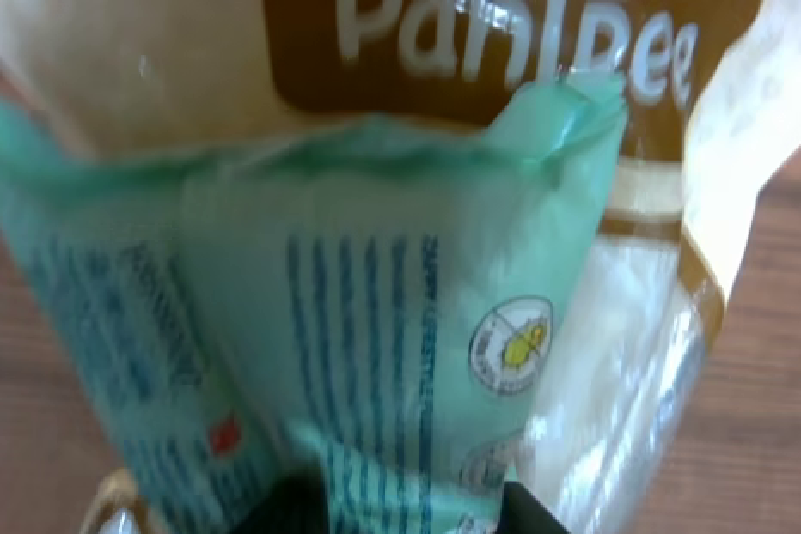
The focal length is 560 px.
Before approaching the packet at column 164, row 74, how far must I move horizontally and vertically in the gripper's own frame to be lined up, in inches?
left: 1.7 in, up: 2.6 in

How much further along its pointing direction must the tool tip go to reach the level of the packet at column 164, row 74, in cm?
4.2 cm

